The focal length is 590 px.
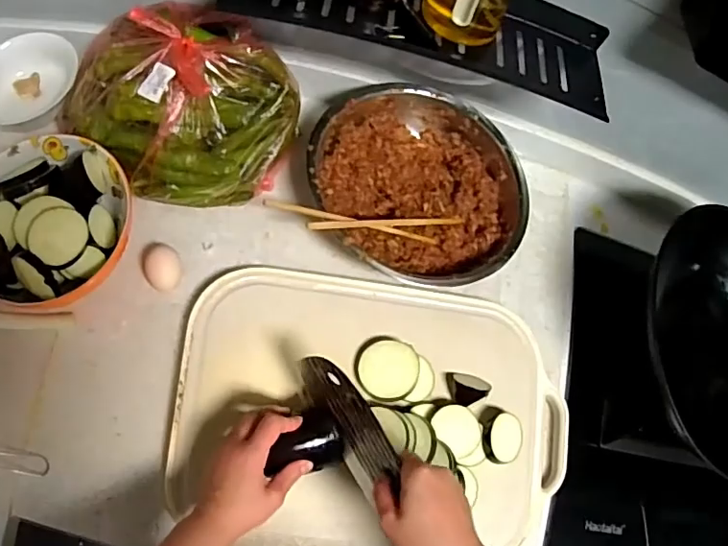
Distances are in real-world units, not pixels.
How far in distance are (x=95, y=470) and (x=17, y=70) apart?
53.9 centimetres

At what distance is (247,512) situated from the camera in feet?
1.541

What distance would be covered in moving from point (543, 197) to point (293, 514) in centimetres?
53.1

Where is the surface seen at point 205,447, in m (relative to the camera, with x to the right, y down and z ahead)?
(-0.161, 0.180, 0.577)

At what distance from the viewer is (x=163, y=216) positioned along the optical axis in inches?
26.96

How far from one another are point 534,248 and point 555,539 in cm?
37.0

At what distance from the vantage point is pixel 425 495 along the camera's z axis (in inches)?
16.91

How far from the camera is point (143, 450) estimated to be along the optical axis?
0.580 m

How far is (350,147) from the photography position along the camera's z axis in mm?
716

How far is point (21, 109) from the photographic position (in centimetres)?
67.0

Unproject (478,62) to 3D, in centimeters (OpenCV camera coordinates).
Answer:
(12.6, -22.0, 58.5)

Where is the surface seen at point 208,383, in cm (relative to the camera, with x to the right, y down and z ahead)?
(-16.3, 11.5, 59.9)

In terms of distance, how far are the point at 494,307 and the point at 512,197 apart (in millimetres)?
138

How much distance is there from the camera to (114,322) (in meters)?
0.621

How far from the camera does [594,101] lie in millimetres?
579

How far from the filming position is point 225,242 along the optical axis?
0.678m
